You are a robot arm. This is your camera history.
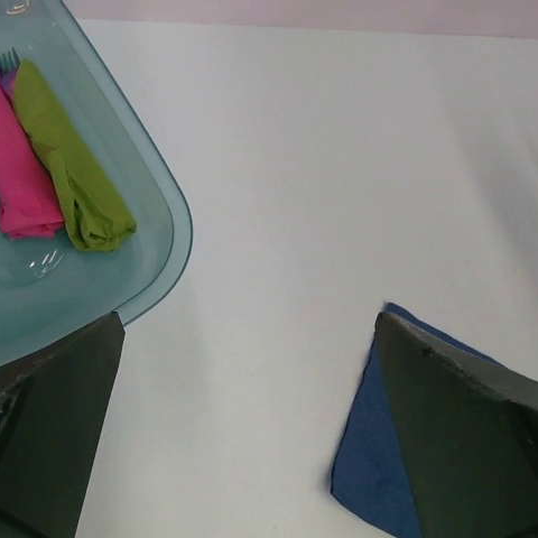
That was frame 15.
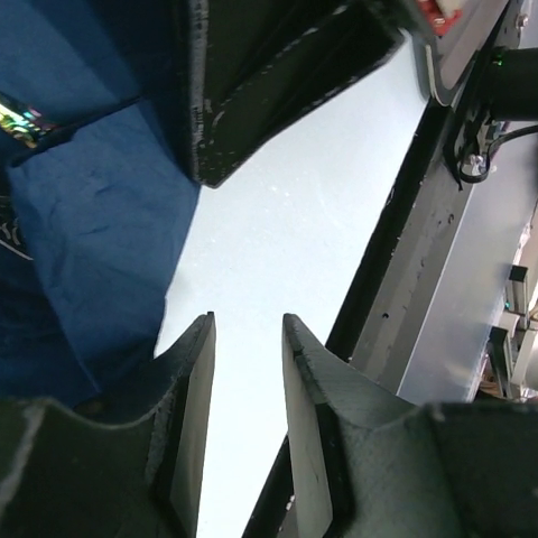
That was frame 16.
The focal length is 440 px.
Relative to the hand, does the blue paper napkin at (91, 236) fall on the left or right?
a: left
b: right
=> a
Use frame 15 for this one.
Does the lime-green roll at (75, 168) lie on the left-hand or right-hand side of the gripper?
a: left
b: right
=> a
